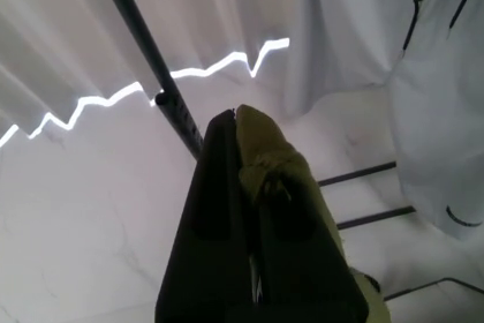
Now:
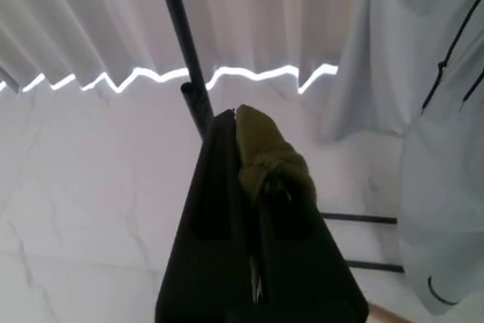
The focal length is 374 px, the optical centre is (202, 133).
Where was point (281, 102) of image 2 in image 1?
[239, 89]
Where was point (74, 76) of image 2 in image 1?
[17, 127]
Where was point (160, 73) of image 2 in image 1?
[107, 96]
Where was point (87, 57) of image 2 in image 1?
[25, 102]
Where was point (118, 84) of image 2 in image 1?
[66, 121]
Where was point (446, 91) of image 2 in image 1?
[427, 24]
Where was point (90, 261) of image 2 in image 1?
[98, 313]
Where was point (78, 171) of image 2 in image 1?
[54, 224]
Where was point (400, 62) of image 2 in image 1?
[369, 9]
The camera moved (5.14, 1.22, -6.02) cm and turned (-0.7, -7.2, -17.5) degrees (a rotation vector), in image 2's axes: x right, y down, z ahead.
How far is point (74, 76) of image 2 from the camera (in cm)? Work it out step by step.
In image 1: (17, 127)
Lens distortion: small
Corrected for the turn = (17, 127) rotated by (0.7, 7.2, 17.5) degrees = (82, 77)
Disparity in x = 82 - 74 = 8 px, too small to triangulate
Depth ≈ 172.9 cm
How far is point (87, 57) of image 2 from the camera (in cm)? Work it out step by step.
In image 1: (25, 102)
Lens distortion: small
Corrected for the turn = (25, 102) rotated by (0.7, 7.2, 17.5) degrees = (96, 56)
Disparity in x = 96 - 87 = 9 px, too small to triangulate
Depth ≈ 158.0 cm
